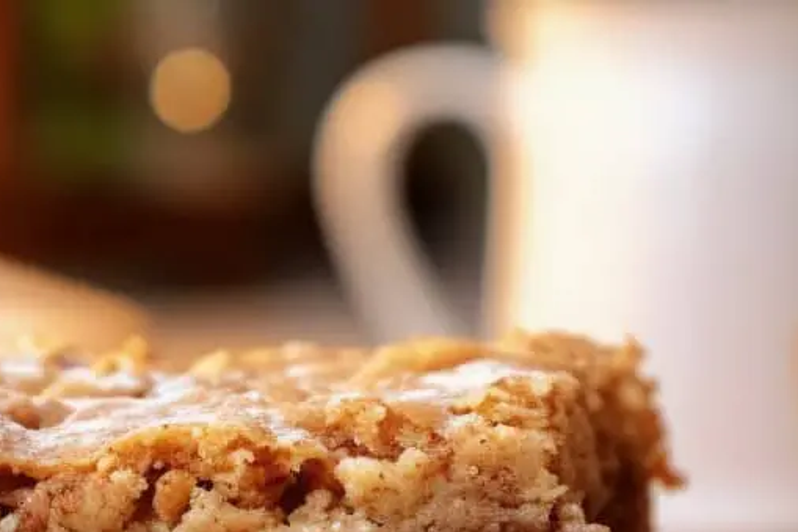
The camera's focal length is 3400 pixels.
In real life, the mug handle is about 6.0 cm long.
